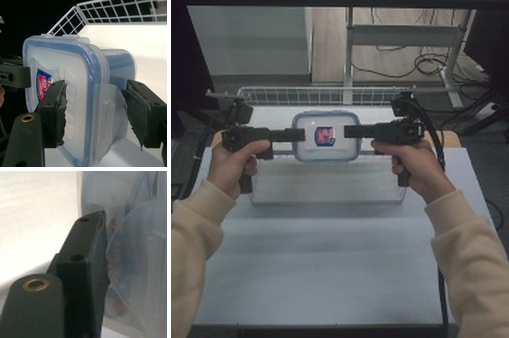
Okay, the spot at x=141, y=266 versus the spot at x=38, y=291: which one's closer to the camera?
spot at x=38, y=291
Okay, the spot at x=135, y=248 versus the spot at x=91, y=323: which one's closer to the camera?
spot at x=91, y=323
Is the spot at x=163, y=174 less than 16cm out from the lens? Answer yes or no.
yes
